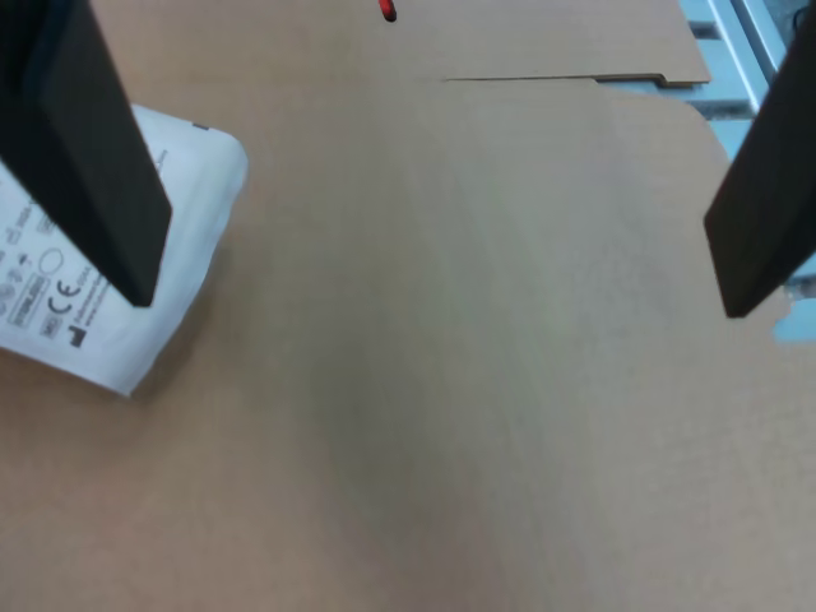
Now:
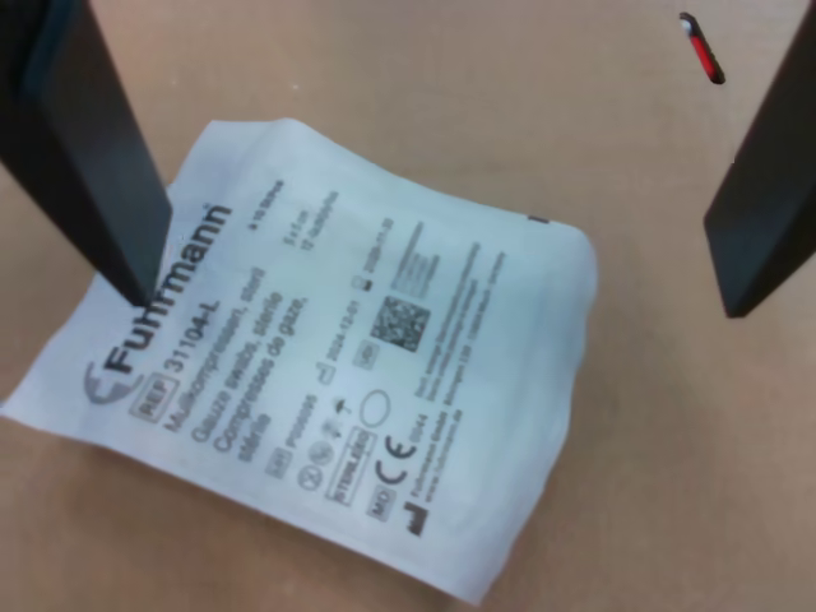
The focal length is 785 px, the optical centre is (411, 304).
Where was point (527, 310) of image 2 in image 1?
[181, 194]
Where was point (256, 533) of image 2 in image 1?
out of view
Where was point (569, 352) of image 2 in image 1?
[213, 227]
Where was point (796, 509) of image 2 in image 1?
[392, 345]
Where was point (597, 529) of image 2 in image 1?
[244, 356]
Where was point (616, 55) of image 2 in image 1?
out of view
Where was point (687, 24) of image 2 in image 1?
out of view
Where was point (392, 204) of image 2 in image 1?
hidden
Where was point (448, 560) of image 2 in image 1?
[102, 363]
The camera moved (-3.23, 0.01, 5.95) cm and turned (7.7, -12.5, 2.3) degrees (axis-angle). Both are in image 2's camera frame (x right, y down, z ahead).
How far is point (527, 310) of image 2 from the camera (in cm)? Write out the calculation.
Same point in image 1: (181, 194)
Lens distortion: small
Without the rotation = (181, 194) rotated by (-7.7, 12.5, -2.3) degrees = (358, 308)
Parallax in x = 358 − 527 = -169 px
Pixels from centre = 358 − 411 = -53 px
Depth = (focal length × move right − pixels from centre × move ahead) ÷ parallax = (785 × (-3.23) − (-53) × 5.95) ÷ (-169) = (-2535.55 − (-315.35)) ÷ (-169) = -2220.2 ÷ (-169) = 13.1 cm
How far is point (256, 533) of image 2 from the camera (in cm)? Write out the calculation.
Same point in image 1: out of view, so can't triangulate
Depth by eye ≈ 13.8 cm
